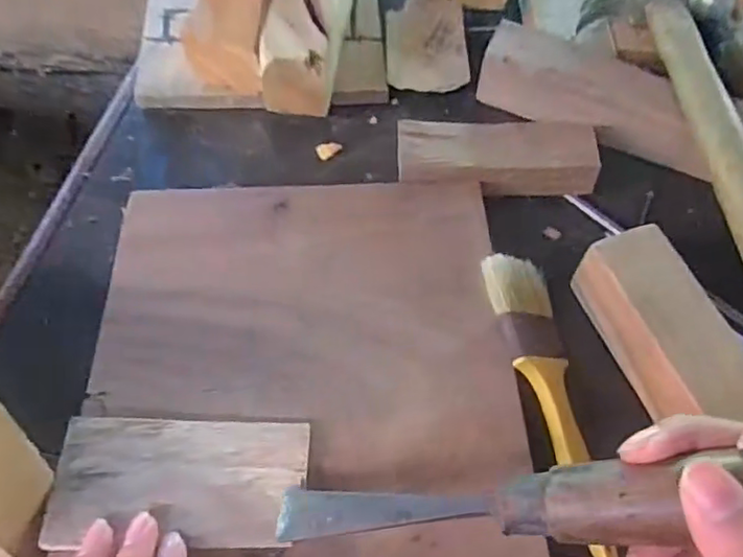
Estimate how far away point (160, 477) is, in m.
0.297
